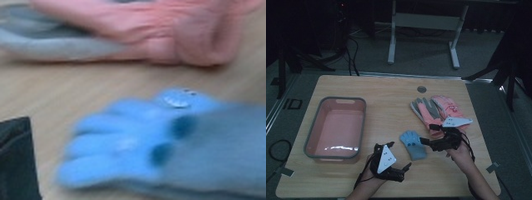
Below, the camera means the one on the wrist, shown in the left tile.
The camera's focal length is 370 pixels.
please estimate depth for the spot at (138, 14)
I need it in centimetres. 28.9 centimetres
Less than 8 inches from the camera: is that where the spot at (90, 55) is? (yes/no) No
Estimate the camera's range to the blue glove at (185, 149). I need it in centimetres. 19.0 centimetres
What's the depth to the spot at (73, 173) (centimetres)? 20.5 centimetres
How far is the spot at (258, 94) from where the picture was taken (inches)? 9.9 inches
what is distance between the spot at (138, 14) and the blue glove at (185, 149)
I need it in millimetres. 136 millimetres
